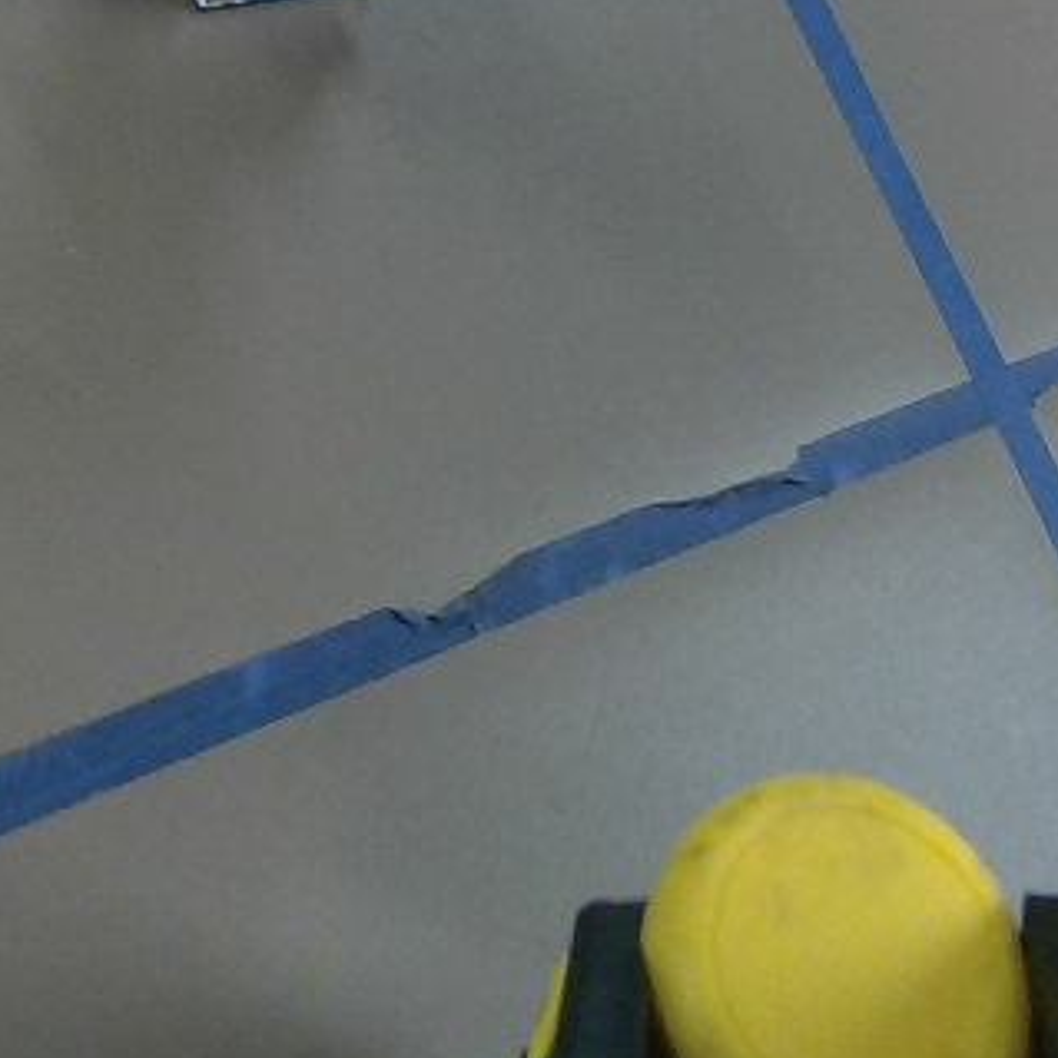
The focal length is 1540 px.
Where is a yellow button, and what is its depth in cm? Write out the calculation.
Pixel: (834, 960)
Edges: (672, 1046), (1012, 932)
Apparent size = √((1012 − 672)² + (1046 − 932)²) = 359 px
Real size ≈ 3.4 cm
Depth = focal length × real size / apparent size = 1540 × 3.4 / 359 = 14.6 cm
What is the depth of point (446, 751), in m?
0.24
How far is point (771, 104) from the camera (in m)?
0.31
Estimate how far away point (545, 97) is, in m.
0.28
